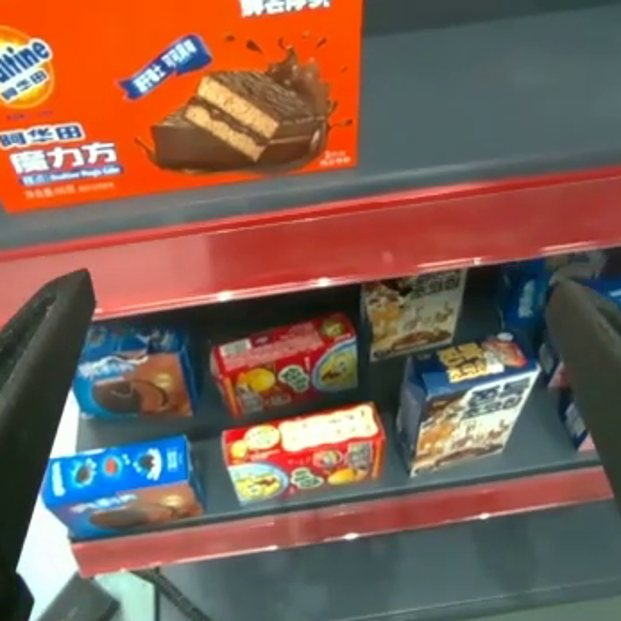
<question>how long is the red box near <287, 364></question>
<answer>0.136 metres</answer>
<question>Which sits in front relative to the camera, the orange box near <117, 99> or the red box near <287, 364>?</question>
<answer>The orange box</answer>
